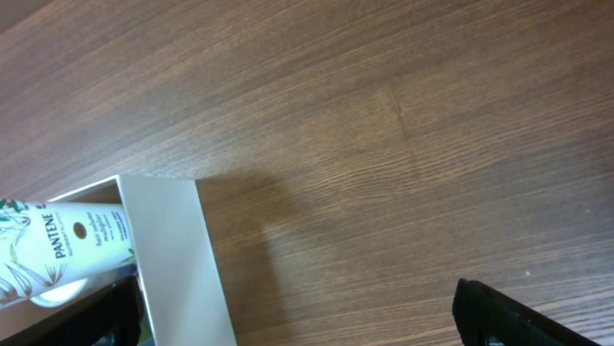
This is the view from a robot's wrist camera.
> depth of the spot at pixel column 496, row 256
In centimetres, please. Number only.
27.3
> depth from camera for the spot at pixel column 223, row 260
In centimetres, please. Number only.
33.7
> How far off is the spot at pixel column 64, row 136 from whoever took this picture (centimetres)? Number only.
40.4
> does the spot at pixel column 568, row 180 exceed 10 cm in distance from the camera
Yep
